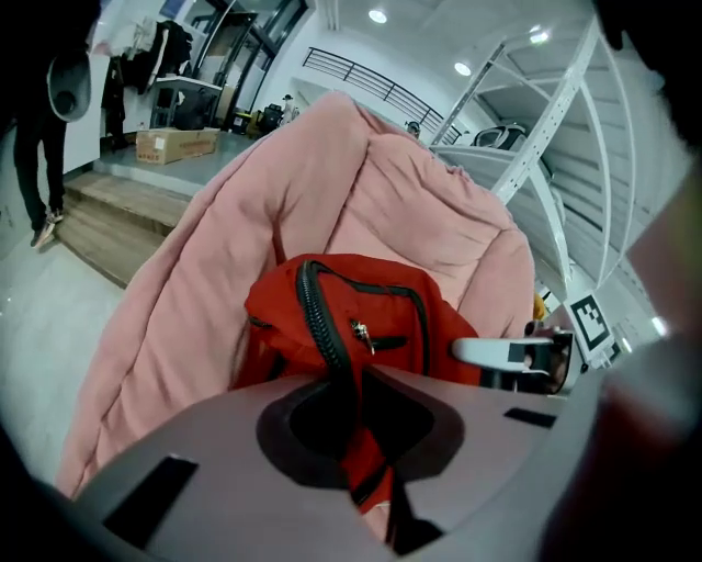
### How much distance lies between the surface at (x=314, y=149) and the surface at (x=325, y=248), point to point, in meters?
0.159 meters

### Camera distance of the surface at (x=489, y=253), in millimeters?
337 millimeters

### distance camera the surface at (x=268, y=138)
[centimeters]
15.9 centimeters

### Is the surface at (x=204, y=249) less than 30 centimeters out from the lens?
Yes

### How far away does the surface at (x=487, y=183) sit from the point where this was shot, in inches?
21.4 inches

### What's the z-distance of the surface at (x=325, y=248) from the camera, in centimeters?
29.0 centimeters

